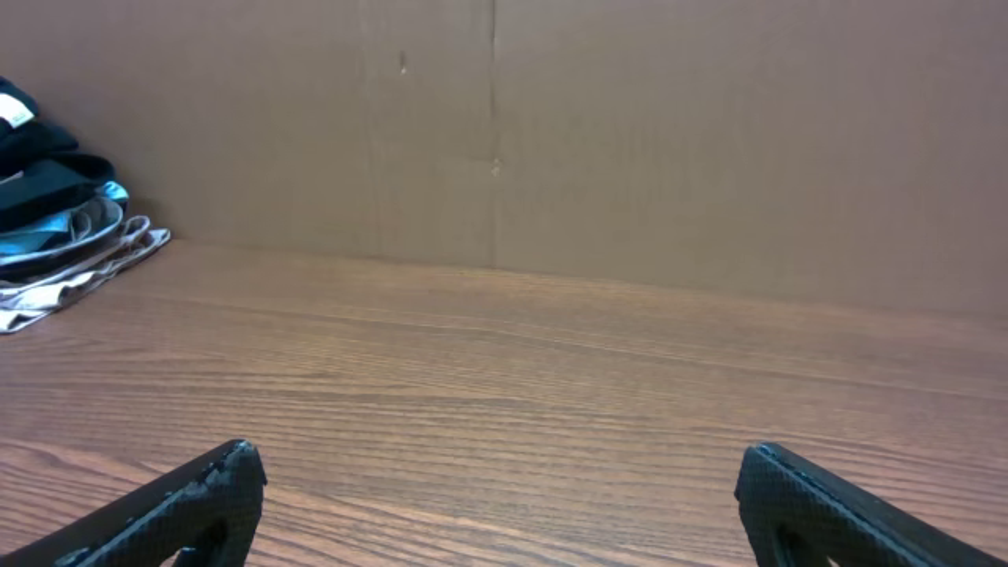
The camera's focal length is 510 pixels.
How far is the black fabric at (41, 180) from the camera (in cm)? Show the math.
Real size ≈ 6.0 cm
Endpoints: (35, 162), (54, 214)
Apparent size = sqrt((54 - 35)^2 + (214 - 162)^2) = 55 px
Depth = focal length * real size / apparent size = 510 * 6.0 / 55 = 55.6 cm
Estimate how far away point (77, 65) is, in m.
0.618
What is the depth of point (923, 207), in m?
0.530
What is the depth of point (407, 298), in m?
0.574
